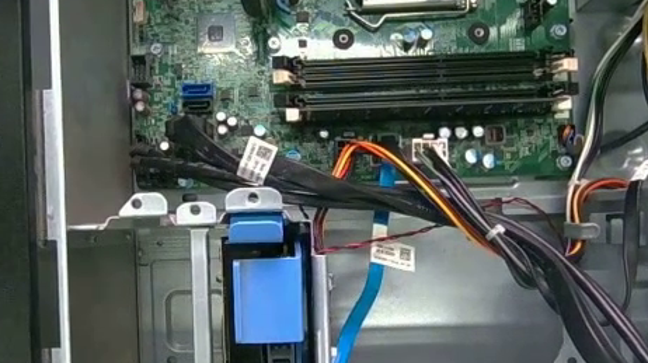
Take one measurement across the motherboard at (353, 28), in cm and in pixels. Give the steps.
True size ≈ 24.5 cm
Edges: (131, 28), (570, 28)
Size in pixels = 570 − 131 = 439 px
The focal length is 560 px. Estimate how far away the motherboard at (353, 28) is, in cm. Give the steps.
Depth = focal length × true size / size in pixels = 560 × 24.5 / 439 = 31.3 cm
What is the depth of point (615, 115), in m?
0.31
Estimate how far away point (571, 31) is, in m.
0.31
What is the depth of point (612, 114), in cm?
31.3
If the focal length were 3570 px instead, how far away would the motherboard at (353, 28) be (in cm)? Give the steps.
Depth = focal length × true size / size in pixels = 3570 × 24.5 / 439 = 199.2 cm
